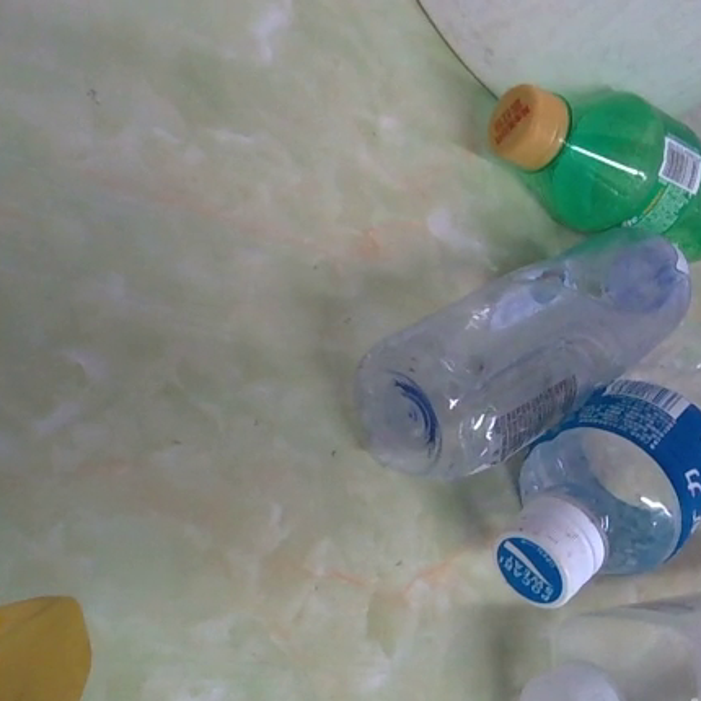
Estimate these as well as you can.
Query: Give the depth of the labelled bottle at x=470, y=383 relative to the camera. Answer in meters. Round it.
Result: That's 0.18 m.
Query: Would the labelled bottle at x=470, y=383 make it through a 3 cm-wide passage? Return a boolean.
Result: false
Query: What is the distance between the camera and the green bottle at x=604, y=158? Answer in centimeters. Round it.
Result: It's about 27 cm away.
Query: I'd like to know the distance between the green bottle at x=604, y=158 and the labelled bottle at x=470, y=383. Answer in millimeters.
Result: 142 mm
